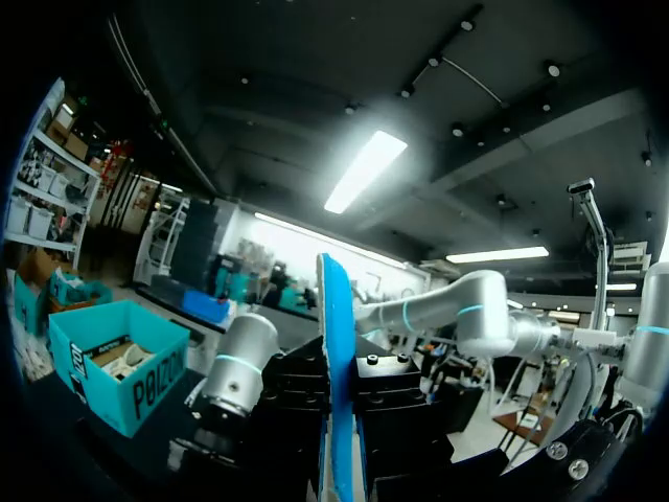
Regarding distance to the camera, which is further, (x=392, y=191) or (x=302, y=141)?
(x=392, y=191)

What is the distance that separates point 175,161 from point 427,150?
4.372 meters

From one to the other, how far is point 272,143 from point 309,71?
1395 millimetres

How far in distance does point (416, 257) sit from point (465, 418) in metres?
3.458

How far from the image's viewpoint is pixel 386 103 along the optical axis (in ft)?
5.496

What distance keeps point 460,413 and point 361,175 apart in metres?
2.662

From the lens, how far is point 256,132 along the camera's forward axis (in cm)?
250.3

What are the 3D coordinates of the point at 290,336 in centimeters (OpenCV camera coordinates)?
(-39.5, 61.4, 161.5)

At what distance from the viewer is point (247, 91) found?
5.989ft

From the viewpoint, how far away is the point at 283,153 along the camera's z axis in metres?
2.864

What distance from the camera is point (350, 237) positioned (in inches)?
171.55

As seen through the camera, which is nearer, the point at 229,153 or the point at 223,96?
the point at 223,96

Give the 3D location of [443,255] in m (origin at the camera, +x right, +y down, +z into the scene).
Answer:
(2.246, -0.032, 4.482)

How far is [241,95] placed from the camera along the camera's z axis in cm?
189.1

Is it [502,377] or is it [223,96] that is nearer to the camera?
[223,96]

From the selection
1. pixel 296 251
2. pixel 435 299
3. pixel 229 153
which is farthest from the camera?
pixel 296 251

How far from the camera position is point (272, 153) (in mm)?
2917

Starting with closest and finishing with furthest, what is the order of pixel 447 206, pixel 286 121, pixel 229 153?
pixel 286 121 → pixel 447 206 → pixel 229 153

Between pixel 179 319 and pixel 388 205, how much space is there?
2.869 metres

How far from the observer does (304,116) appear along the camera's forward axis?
7.008ft

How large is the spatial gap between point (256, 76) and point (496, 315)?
103.70 inches

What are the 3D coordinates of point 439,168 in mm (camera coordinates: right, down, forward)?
(1137, -1018, 2231)

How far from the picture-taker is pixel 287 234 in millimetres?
4356
